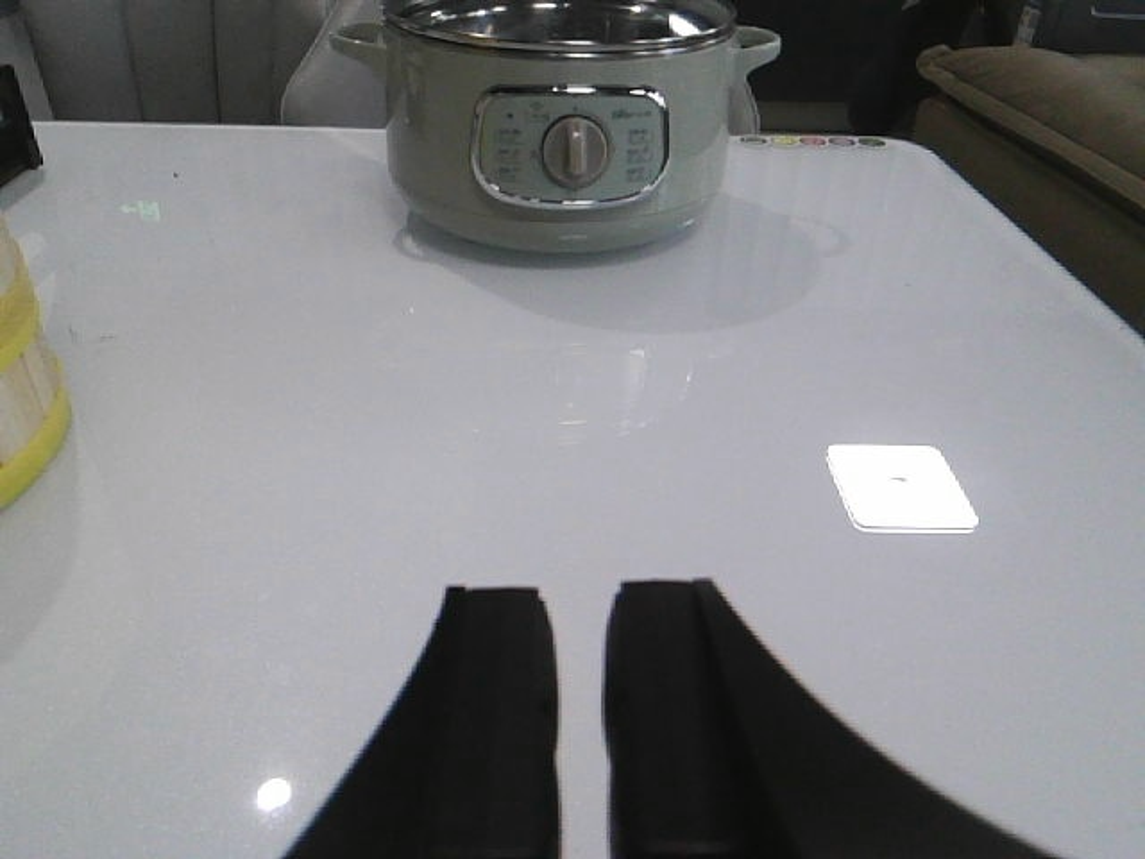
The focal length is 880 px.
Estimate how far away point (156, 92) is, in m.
1.43
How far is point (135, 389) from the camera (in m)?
0.46
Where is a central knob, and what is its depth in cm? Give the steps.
Pixel: (575, 151)
Edges: (550, 176), (599, 127)
Size in pixels = √((599 − 550)² + (176 − 127)²) = 69 px
Actual size ≈ 4.1 cm
Depth = focal length × actual size ÷ size in pixels = 880 × 4.1 ÷ 69 = 52.3 cm
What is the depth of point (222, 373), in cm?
47.4
